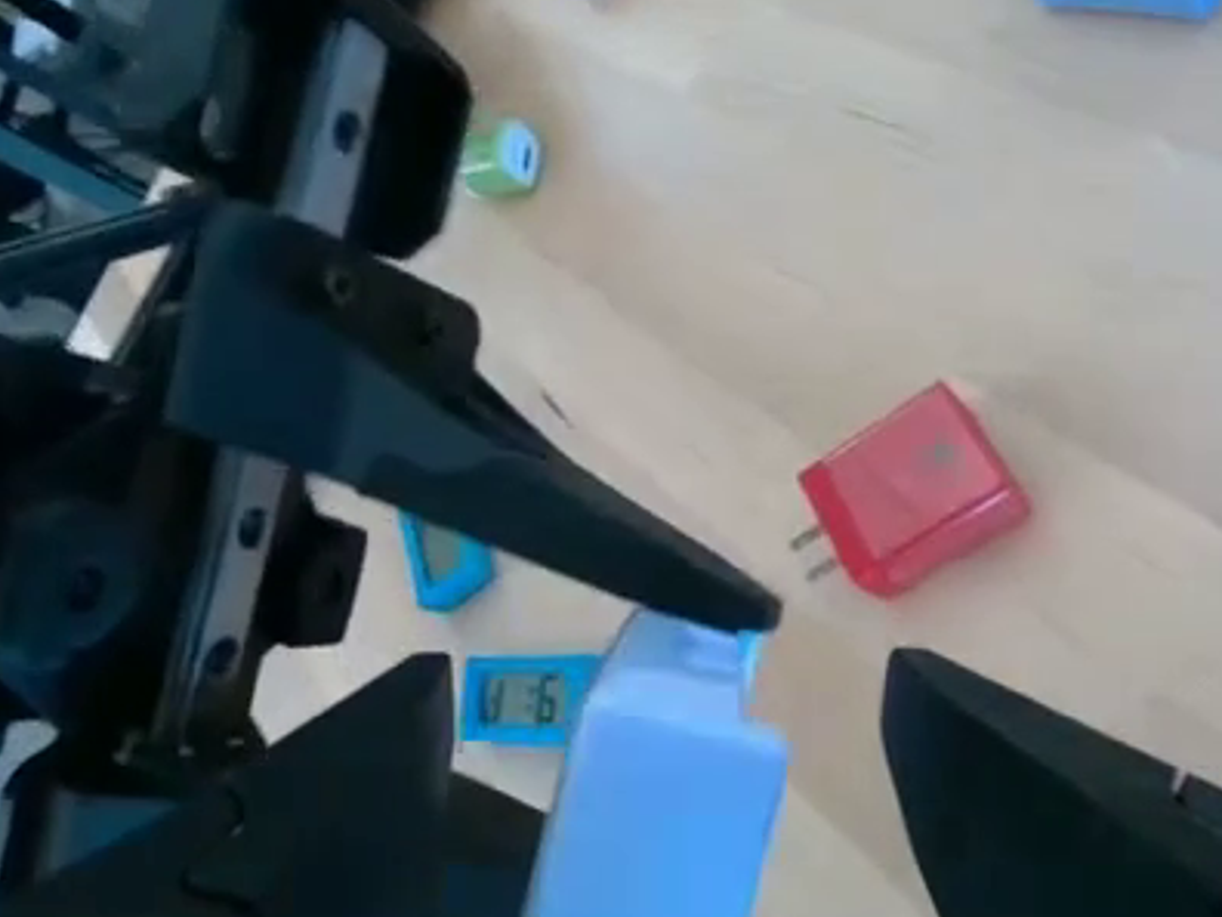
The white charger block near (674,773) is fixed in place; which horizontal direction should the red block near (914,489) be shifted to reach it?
left
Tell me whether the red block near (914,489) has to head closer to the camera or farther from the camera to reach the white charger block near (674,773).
closer
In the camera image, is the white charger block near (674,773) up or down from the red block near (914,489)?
down
